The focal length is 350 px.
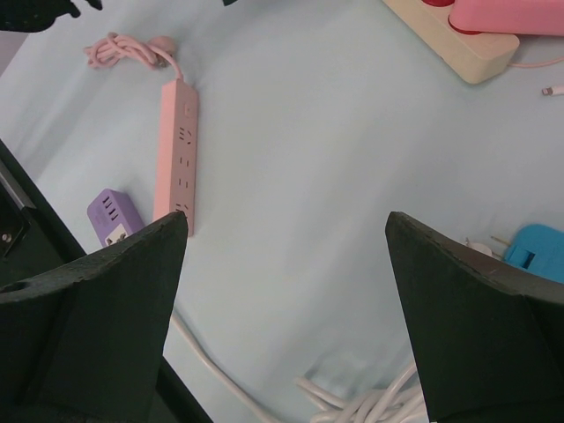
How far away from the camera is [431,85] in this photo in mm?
375

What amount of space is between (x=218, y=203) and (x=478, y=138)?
0.302 meters

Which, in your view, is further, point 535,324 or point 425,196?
point 425,196

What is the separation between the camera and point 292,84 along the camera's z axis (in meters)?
0.447

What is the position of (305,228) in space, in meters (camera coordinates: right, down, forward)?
(0.021, 0.017, 0.386)

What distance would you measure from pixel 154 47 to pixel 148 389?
1.733ft

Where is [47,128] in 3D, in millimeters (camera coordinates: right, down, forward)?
(-444, -158, 632)

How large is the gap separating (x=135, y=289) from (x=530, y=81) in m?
0.402

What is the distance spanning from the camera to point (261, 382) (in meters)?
0.359

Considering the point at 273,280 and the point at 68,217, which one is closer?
the point at 273,280

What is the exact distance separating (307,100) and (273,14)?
164 mm

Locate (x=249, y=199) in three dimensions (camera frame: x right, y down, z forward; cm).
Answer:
(-4.4, -1.7, 42.4)

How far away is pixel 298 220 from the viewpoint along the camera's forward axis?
0.392 meters

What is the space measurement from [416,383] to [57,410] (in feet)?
1.000

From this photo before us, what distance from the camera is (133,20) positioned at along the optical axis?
61.9 cm

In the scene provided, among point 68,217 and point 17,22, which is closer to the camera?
point 17,22

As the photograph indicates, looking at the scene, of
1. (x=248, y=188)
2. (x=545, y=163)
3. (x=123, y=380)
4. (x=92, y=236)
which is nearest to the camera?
(x=123, y=380)

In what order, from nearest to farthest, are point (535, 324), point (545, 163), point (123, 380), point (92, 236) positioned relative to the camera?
point (535, 324) < point (123, 380) < point (545, 163) < point (92, 236)

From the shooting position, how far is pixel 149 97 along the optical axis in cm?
54.6

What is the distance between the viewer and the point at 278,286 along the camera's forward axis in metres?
0.379

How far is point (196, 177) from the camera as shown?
46.5 cm

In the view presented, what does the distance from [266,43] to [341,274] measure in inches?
13.32

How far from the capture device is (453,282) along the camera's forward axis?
9.1 cm
